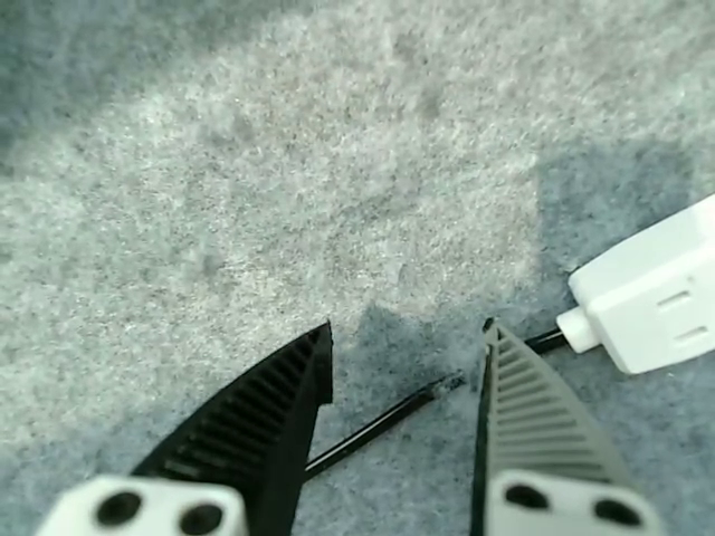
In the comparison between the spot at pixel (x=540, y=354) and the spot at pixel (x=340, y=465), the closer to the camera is the spot at pixel (x=540, y=354).
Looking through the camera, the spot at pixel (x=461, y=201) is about 0.130 metres away.
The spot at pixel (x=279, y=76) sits 0.119 metres from the camera.
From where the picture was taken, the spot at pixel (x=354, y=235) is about 0.134 metres away.
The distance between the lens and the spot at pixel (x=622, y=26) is 0.112 metres.
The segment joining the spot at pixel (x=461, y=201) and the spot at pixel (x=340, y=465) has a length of 0.096 metres.
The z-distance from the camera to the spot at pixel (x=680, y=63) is 0.115 metres.
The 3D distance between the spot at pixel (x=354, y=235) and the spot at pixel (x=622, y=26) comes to 0.078 metres.
